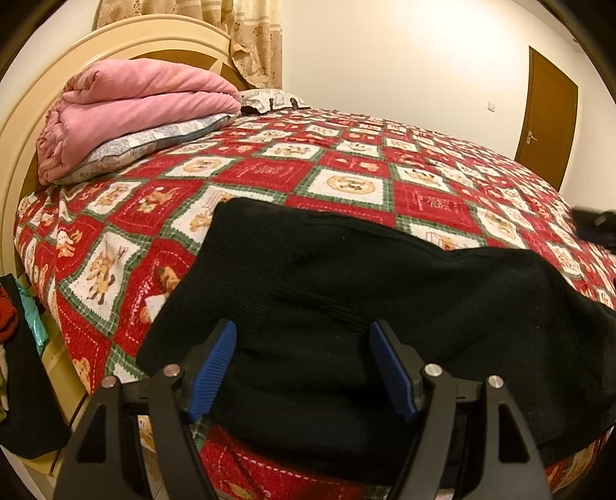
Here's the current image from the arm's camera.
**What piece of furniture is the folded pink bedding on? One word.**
Bed

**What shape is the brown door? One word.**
Rectangular

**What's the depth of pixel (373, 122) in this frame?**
Around 81.8 cm.

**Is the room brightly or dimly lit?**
Brightly lit

